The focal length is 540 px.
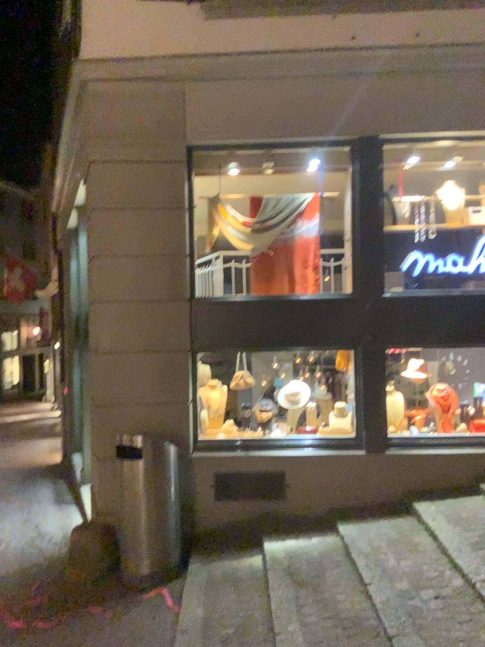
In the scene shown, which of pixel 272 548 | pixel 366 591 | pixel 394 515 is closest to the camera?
pixel 366 591

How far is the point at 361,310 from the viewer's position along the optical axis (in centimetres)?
491

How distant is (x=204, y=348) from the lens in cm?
497

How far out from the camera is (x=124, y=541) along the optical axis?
171 inches

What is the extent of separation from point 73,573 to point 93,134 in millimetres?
3752

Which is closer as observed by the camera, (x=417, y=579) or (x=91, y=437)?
(x=417, y=579)

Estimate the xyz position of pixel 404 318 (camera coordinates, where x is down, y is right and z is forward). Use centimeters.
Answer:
(2, 150, 493)

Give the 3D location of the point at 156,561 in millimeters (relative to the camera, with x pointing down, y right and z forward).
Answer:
(1966, -682, 4309)

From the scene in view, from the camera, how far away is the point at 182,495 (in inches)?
190

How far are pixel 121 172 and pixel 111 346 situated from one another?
1564 mm

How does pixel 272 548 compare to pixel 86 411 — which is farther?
pixel 86 411

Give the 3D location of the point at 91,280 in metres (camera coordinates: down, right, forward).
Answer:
(-0.32, -1.35, 4.81)

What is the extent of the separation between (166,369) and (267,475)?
4.32ft

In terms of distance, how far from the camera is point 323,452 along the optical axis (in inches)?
190

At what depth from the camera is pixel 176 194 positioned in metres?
4.83

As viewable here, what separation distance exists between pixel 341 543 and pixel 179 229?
9.75 ft

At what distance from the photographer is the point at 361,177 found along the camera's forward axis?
4898 millimetres

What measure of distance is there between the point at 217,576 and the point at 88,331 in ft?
7.64

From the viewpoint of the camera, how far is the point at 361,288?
493 centimetres

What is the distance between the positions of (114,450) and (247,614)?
1.72 metres

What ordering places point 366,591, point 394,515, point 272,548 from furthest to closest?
1. point 394,515
2. point 272,548
3. point 366,591

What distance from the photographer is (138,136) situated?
15.7ft
